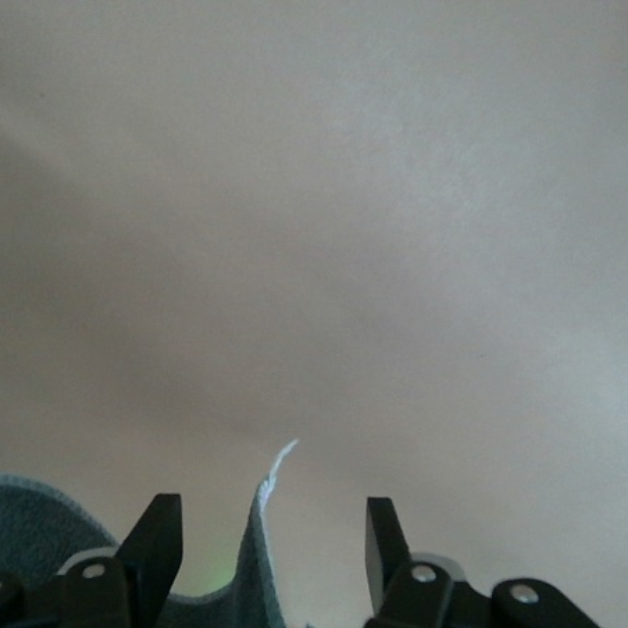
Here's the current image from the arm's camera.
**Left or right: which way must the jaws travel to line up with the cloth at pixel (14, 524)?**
Left.

